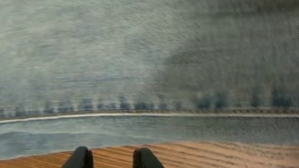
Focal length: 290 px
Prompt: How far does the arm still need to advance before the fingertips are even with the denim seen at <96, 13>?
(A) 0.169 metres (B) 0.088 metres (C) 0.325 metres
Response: B

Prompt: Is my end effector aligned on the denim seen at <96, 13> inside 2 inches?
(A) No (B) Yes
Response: B

